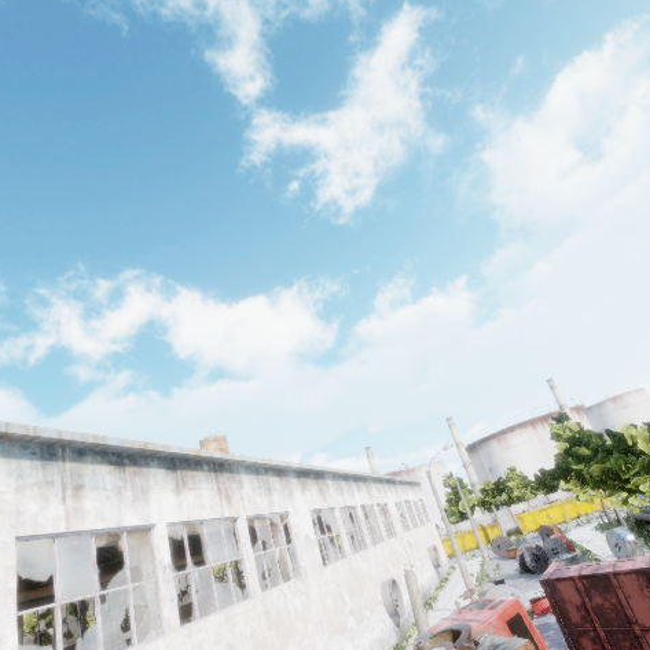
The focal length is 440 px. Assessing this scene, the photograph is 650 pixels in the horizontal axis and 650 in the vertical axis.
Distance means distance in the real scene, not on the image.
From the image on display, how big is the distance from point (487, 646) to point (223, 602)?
120 ft

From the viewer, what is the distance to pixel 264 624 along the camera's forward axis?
1345 cm

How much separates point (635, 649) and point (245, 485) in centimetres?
1305

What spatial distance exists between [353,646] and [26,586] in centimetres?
1848

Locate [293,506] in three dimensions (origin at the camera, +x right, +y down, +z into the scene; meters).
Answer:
(-1.38, 8.19, 18.85)

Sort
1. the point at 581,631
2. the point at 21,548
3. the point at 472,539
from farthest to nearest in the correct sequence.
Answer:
the point at 472,539 → the point at 581,631 → the point at 21,548

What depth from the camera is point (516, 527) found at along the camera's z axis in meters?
63.5

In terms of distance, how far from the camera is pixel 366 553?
2458 cm

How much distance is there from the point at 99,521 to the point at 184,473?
3.53 metres

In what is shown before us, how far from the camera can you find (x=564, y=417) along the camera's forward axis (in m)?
44.8

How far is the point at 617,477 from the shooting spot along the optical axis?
76.0ft

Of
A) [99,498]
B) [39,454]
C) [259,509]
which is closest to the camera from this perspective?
[39,454]

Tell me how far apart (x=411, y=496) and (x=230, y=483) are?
3292cm

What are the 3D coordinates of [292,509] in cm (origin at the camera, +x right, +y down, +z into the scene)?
(-142, 822, 1861)

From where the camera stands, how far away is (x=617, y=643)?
1175cm

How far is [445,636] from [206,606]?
27396 millimetres

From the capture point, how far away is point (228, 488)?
15.0 m

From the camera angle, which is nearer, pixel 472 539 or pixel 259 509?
pixel 259 509

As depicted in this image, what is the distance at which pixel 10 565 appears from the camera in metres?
7.83

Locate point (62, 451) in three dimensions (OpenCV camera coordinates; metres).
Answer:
(-5.91, 2.95, 9.90)

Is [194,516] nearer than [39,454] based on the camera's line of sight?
No

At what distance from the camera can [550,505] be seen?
57.9 m

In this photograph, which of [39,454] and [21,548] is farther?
[21,548]
